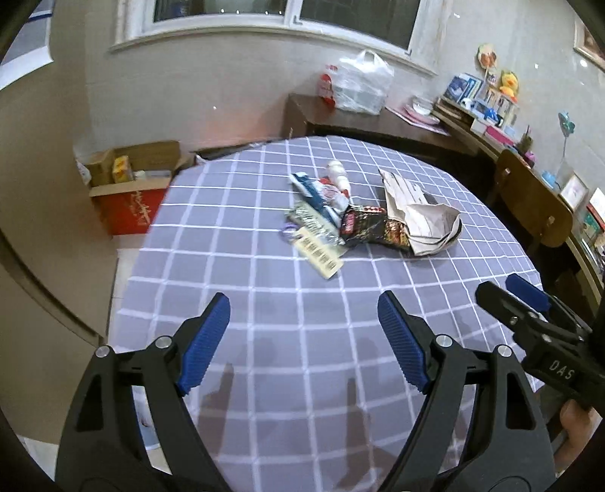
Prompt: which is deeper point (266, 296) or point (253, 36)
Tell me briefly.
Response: The farther one is point (253, 36).

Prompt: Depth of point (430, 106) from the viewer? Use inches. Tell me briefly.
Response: It's 37.3 inches away.

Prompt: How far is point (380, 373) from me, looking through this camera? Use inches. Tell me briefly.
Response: Roughly 5.6 inches from the viewpoint.

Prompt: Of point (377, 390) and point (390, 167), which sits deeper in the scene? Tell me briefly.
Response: That's point (390, 167).

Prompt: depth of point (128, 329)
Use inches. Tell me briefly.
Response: About 5.0 inches from the camera.

